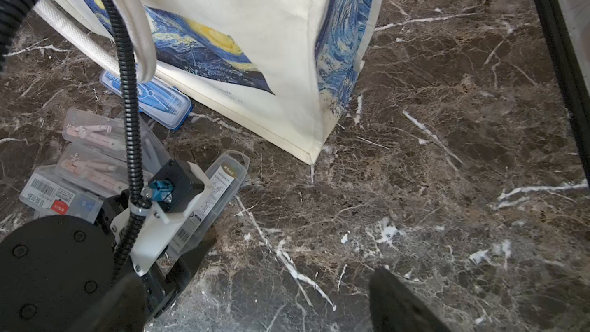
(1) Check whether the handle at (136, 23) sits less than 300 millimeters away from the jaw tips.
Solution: Yep
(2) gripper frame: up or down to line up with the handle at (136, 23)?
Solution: Up
